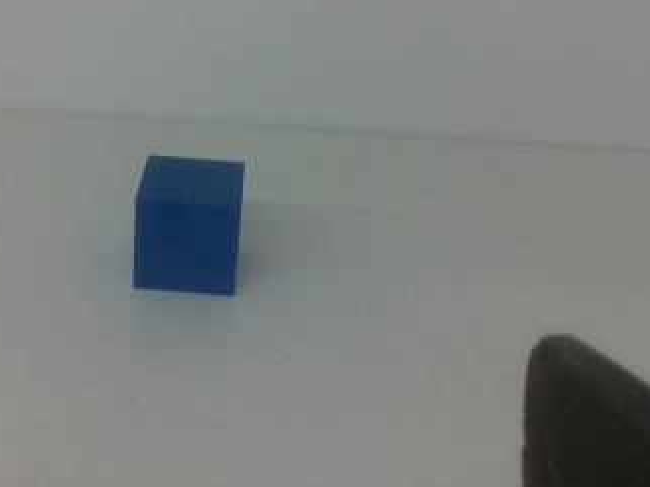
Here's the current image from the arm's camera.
<question>From this view, does the blue cube at pixel (193, 189) appear narrower than 100 millimetres? True or false?</question>
<answer>true</answer>
<question>Camera stays still; the blue cube at pixel (193, 189) moves. Right or left to be horizontally centred?</question>
<answer>right</answer>
